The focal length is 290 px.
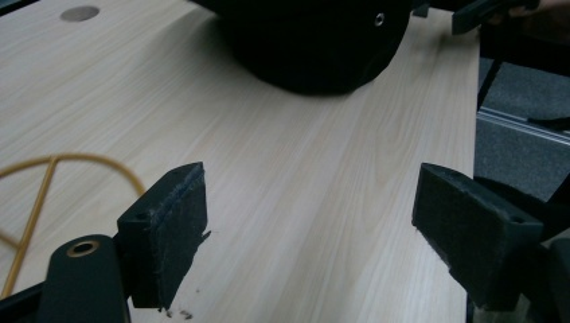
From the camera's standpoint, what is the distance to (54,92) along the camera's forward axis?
0.961 ft

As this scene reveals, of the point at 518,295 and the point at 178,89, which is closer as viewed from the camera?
the point at 518,295

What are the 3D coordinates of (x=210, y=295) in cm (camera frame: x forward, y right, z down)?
(17.9, -4.6, 8.2)

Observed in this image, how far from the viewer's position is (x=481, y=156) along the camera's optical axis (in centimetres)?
111.3

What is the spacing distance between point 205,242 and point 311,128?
0.137 m

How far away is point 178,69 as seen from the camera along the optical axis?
0.322m

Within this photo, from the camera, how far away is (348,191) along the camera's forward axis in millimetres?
230

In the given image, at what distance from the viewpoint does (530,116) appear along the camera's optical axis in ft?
4.095

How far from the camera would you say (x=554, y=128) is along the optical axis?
47.04 inches

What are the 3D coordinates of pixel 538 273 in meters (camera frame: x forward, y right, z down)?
(0.064, 0.056, 0.025)

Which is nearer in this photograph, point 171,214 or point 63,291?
point 63,291

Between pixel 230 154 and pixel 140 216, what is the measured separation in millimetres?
184

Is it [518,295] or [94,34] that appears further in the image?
[94,34]

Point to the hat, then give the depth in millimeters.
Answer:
(316, 46), 262 millimeters

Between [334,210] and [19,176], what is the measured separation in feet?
0.814

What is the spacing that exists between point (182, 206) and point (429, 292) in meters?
0.174

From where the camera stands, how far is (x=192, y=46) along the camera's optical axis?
0.352 meters

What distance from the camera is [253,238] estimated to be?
0.203m
